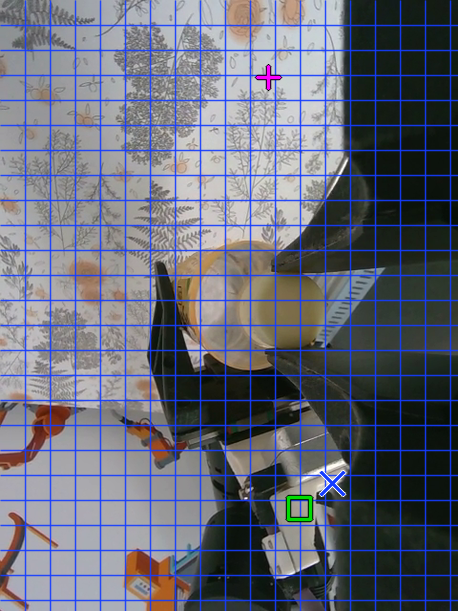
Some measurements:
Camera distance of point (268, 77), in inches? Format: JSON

{"answer_in": 13.0}

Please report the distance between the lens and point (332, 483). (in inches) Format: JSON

{"answer_in": 6.5}

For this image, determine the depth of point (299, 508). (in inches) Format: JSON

{"answer_in": 6.3}

